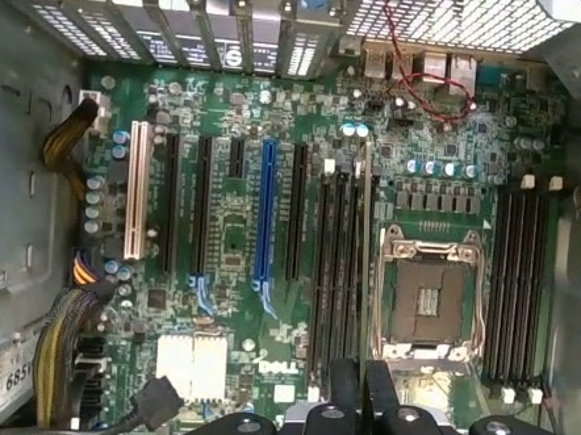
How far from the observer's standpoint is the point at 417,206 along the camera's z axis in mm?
352

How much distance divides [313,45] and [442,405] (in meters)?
0.259

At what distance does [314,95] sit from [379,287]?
0.454 ft

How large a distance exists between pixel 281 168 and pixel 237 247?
0.061 meters

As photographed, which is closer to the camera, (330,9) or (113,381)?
(330,9)

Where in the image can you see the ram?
(366, 249)

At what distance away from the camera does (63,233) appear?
33.3 cm

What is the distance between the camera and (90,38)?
0.294m

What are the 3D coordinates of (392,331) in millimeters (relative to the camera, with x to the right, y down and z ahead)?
(71, 80, 358)

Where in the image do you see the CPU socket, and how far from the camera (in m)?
(430, 298), 0.359 m

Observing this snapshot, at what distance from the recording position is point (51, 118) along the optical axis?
12.01 inches

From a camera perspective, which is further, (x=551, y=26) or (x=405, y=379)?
(x=405, y=379)

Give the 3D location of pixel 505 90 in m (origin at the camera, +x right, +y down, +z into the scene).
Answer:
(0.151, -0.090, 0.357)

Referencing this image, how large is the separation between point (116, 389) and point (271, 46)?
0.241m

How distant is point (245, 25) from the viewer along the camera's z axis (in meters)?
0.257

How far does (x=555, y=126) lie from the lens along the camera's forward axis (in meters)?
0.360

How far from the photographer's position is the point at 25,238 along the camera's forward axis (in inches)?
11.10

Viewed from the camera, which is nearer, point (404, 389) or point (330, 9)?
point (330, 9)

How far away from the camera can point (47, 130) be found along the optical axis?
0.300 meters
